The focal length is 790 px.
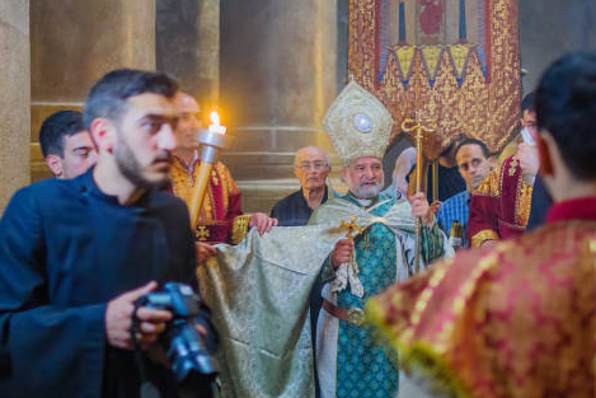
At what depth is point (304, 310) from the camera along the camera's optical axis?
165 inches

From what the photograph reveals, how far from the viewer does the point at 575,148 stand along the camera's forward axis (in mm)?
1379

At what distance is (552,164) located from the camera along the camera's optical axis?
145cm

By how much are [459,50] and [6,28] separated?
5586mm

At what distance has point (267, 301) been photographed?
4.18 metres

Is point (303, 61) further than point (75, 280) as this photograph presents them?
Yes

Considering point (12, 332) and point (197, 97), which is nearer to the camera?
point (12, 332)

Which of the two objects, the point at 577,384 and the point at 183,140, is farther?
the point at 183,140

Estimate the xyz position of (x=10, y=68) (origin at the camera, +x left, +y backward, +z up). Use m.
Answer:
(1.20, -3.36, 0.55)

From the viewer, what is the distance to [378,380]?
435 cm

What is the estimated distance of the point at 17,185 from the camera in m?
3.45

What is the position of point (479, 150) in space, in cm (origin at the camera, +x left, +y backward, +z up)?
(-137, -589, 36)

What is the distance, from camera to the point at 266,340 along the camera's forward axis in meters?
4.19

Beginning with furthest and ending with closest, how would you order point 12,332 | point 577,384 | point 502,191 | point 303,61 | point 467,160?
1. point 303,61
2. point 467,160
3. point 502,191
4. point 12,332
5. point 577,384

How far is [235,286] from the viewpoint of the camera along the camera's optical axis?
4153mm

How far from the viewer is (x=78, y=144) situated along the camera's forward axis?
10.1 ft

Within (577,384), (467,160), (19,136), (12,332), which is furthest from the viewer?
(467,160)

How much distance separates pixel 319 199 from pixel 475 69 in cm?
333

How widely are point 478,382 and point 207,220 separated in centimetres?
339

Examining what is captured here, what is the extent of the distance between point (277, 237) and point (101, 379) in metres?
2.40

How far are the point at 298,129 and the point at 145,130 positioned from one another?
17.8 ft

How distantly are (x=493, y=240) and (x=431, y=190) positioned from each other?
2572mm

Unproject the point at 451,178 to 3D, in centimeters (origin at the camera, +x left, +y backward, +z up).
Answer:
(-136, -692, 18)
